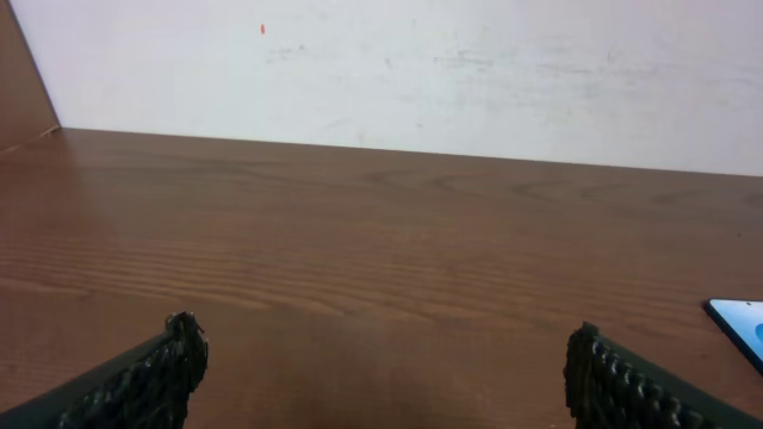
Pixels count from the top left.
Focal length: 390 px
claw tip to the phone distance: 15.3 inches
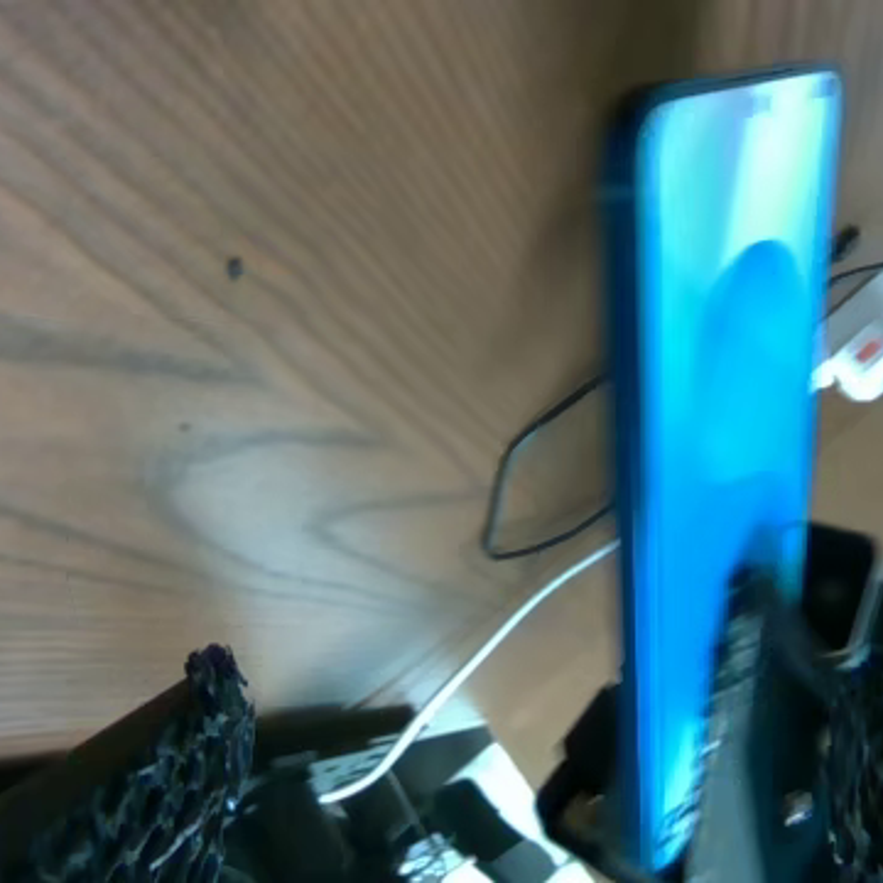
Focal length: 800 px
claw tip to the phone distance: 3.3 inches
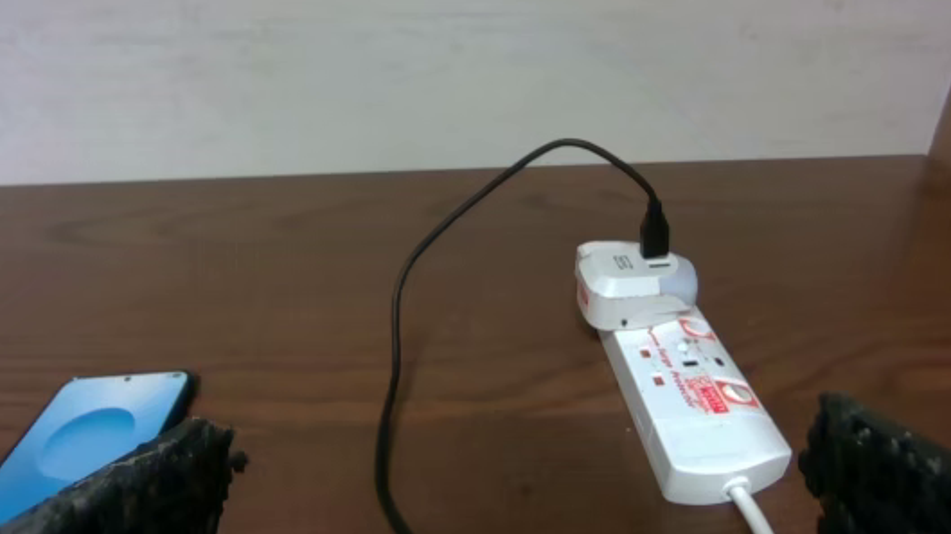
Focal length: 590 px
claw tip to the phone distance: 12.1 inches
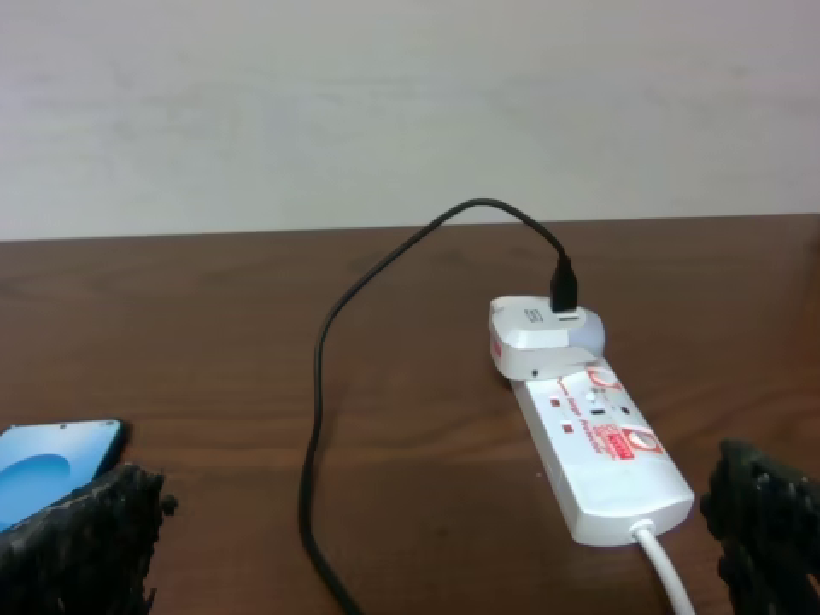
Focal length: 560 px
claw tip to the phone distance: 12.1 inches
